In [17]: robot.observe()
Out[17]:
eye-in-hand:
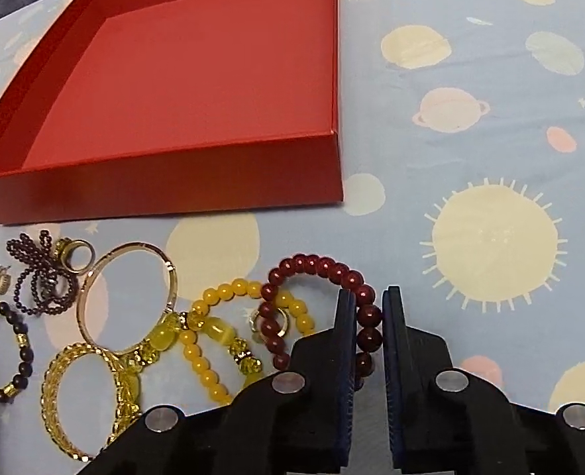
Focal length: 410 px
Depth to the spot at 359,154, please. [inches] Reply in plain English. Its depth is about 8.3 in.
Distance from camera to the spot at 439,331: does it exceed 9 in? nope
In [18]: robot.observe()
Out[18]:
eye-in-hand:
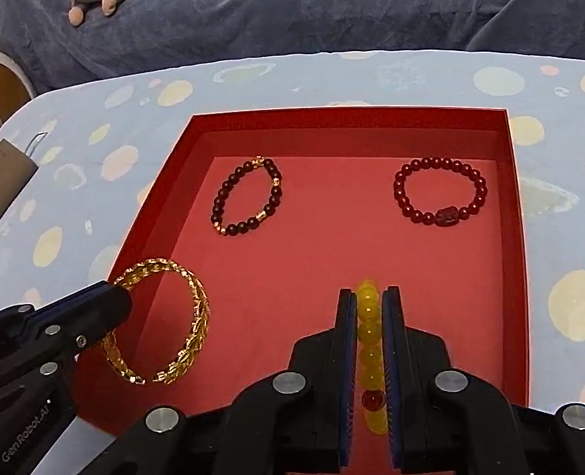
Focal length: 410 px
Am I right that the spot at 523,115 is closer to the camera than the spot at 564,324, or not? nope
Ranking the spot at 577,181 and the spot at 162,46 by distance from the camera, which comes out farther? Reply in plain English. The farther one is the spot at 162,46.
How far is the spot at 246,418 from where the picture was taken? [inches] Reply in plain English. Approximately 2.9 in.
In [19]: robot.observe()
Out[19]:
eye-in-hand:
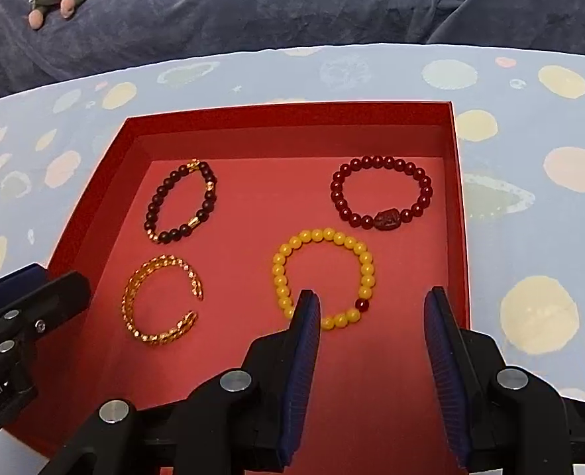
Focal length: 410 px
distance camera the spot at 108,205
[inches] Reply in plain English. Depth: 11.1 in.
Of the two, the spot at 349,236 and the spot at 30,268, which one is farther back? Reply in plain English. Probably the spot at 349,236.
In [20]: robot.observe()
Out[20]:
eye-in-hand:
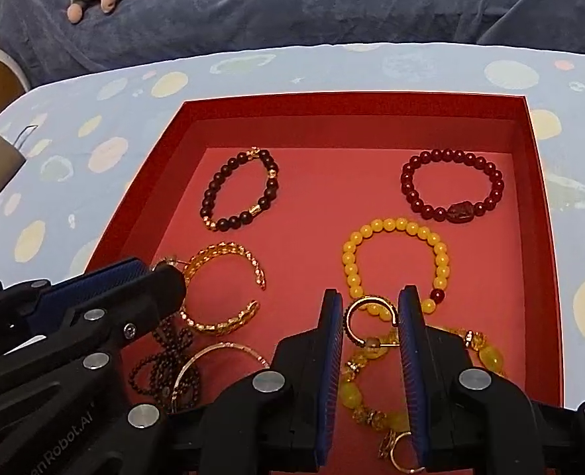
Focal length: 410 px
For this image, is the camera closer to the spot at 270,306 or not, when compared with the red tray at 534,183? nope
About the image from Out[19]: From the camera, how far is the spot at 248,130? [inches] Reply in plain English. Estimated at 11.1 in.
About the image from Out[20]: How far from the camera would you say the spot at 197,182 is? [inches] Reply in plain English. 12.1 in or so.
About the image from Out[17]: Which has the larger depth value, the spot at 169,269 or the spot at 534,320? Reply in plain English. The spot at 169,269 is more distant.
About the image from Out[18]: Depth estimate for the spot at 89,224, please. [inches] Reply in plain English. About 14.2 in from the camera.
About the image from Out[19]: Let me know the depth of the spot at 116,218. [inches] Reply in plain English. 11.5 in from the camera.
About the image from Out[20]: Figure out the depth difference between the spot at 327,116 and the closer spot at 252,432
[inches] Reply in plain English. It's 7.8 in deeper.
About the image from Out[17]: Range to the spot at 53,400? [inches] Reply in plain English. Depth: 6.9 in.
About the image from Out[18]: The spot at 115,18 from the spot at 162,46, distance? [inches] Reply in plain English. About 7.2 in, straight-line.
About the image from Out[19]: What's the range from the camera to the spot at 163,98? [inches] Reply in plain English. About 15.3 in.
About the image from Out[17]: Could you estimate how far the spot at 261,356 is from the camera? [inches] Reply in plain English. Around 6.7 in.
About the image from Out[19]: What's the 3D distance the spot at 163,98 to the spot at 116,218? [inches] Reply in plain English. I'd say 6.2 in.
